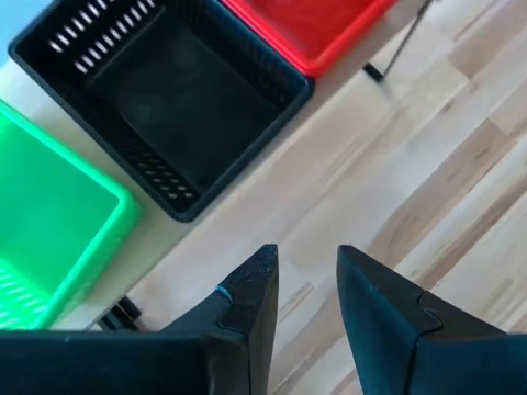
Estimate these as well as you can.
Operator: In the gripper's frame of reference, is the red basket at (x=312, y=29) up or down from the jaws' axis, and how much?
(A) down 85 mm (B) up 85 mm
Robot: B
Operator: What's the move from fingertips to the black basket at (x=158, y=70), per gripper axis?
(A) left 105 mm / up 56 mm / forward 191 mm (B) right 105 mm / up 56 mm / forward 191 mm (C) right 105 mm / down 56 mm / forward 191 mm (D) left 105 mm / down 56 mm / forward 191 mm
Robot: A
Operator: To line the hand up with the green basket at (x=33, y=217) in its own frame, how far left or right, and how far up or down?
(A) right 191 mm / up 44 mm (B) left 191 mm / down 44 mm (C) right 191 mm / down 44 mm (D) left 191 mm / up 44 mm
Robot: B
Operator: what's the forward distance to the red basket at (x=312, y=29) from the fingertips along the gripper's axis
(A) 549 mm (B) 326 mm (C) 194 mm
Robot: C
